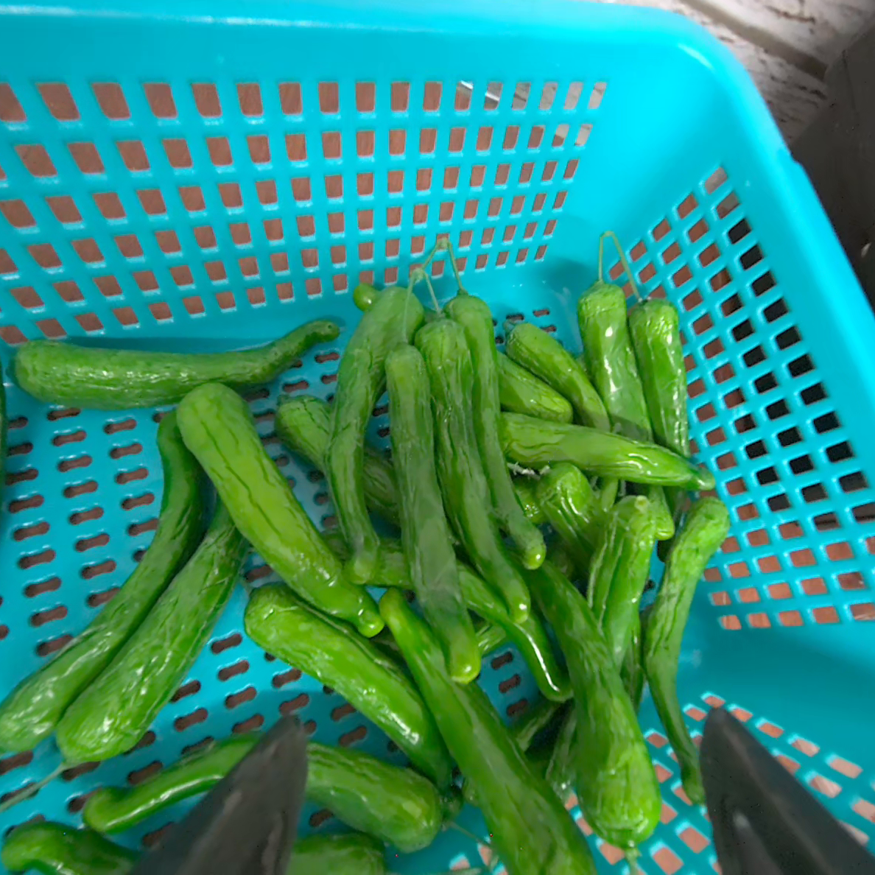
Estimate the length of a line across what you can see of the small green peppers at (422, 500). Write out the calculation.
True span ≈ 9.8 cm
Edges: (395, 347), (455, 681)
Span in pixels = √((455 - 395)² + (681 - 347)²) = 339 px
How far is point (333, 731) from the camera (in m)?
0.174
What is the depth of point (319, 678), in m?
0.160
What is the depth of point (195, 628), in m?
0.155
